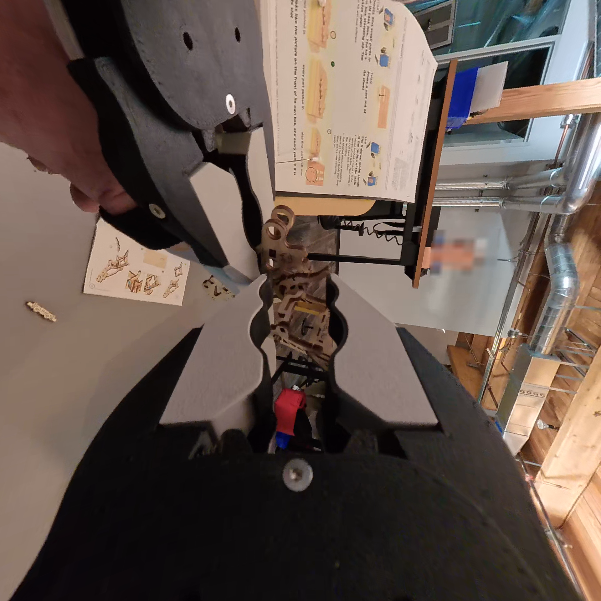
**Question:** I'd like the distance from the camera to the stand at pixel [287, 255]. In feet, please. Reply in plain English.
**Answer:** Looking through the camera, the stand at pixel [287, 255] is about 0.5ft away.

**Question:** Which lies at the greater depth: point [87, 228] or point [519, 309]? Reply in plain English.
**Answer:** Checking point [87, 228] against point [519, 309], the farther from the camera turns out to be point [519, 309].

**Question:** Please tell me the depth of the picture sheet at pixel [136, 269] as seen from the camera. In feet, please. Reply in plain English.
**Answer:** The z-distance from the camera to the picture sheet at pixel [136, 269] is 1.2ft.

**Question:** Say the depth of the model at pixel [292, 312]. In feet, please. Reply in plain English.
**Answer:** From the viewpoint of this photo, the model at pixel [292, 312] is 0.5ft away.

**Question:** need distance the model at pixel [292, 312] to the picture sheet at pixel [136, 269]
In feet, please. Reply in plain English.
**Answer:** The model at pixel [292, 312] and the picture sheet at pixel [136, 269] are 1.1ft apart.

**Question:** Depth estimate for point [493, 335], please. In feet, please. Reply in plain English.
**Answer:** Point [493, 335] lies at roughly 14.5ft from the camera.

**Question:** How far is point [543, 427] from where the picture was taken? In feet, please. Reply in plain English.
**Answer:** Point [543, 427] sits 11.1ft from the camera.

